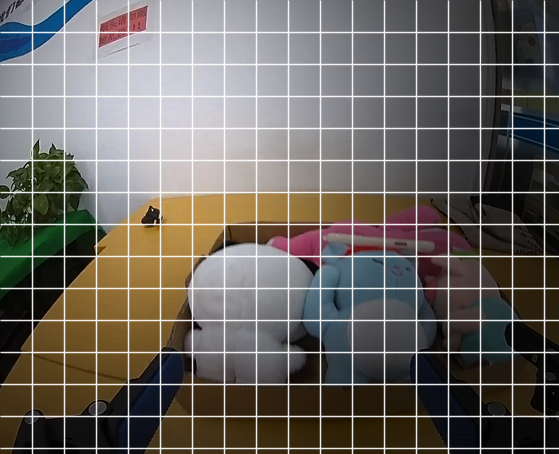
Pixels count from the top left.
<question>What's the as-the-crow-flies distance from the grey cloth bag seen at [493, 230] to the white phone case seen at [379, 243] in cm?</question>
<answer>55.8 cm.</answer>
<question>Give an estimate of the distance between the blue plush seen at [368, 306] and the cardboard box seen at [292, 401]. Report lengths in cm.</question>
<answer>12.2 cm.</answer>
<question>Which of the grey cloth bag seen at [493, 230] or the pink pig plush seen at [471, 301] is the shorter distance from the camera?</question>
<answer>The pink pig plush.</answer>
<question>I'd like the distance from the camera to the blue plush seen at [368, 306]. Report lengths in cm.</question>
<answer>26.0 cm.</answer>
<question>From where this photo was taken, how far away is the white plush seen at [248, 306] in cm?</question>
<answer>26.7 cm.</answer>
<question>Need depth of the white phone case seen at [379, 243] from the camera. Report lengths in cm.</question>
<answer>31.3 cm.</answer>
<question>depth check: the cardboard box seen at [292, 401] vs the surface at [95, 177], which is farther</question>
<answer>The surface at [95, 177].</answer>
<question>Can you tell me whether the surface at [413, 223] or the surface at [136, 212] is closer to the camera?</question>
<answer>The surface at [413, 223].</answer>
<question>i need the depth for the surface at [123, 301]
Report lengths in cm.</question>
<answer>43.2 cm.</answer>
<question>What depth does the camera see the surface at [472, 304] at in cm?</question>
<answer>25.6 cm.</answer>
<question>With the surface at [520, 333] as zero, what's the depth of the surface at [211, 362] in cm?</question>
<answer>14.7 cm.</answer>
